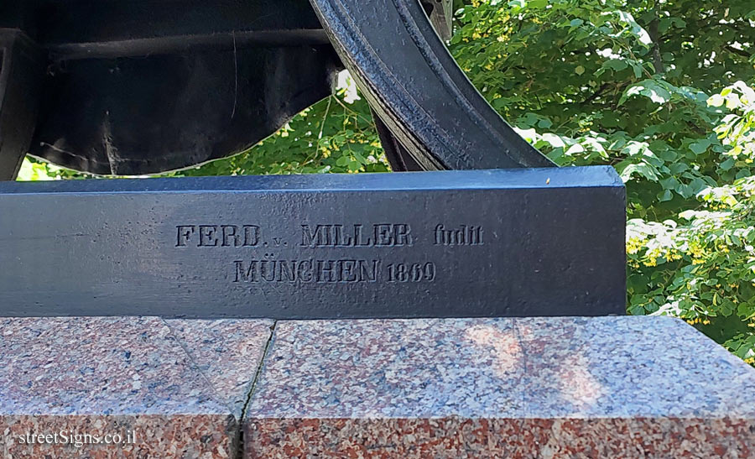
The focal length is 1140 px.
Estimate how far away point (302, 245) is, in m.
1.296
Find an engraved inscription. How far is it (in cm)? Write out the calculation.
Position in the image: (326, 241)
Endpoints: (175, 246), (482, 243)
Size in the image = √((482 - 175)² + (246 - 243)²) = 307 px
True size ≈ 35.0 cm
Depth = focal length · true size / size in the image = 1140 · 35.0 / 307 = 130.0 cm
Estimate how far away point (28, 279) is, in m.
1.327
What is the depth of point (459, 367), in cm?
113.2
